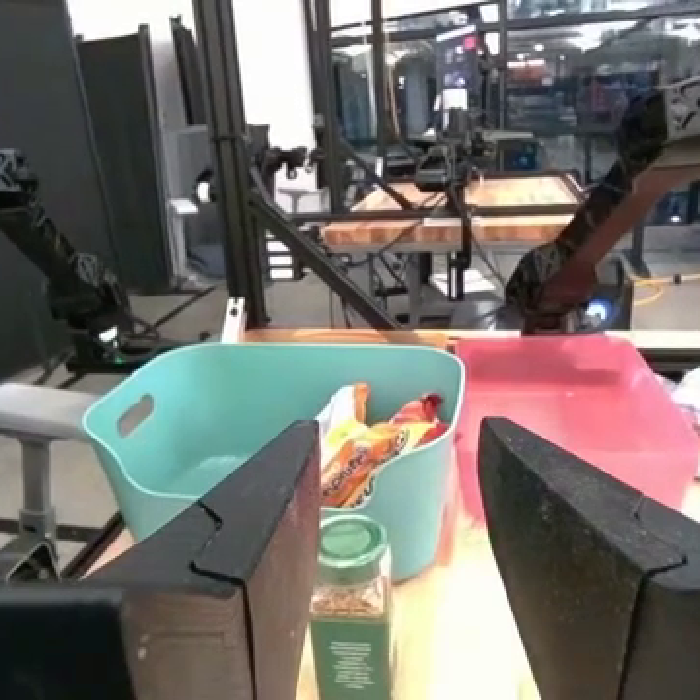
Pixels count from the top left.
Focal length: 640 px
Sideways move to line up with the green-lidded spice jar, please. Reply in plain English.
Looks like 1.0 cm left.
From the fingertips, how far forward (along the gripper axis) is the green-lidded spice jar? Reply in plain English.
Approximately 15.9 cm.
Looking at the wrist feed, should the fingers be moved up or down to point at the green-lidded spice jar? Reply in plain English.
In the picture, down.
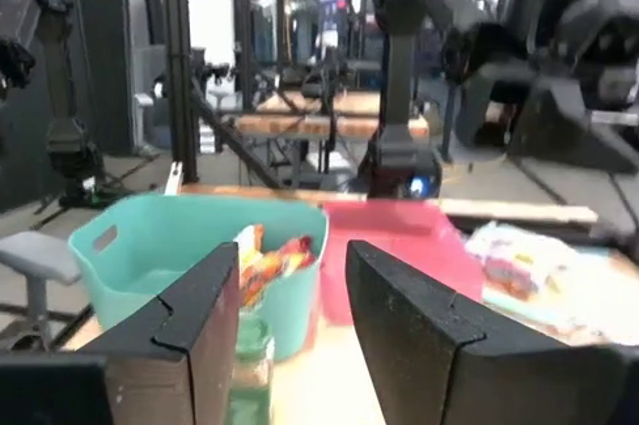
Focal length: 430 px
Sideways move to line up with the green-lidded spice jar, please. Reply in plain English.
Looks like 1.8 cm left.
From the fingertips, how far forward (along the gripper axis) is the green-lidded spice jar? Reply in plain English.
Approximately 15.4 cm.
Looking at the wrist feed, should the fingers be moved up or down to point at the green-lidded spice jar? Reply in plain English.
In the picture, down.
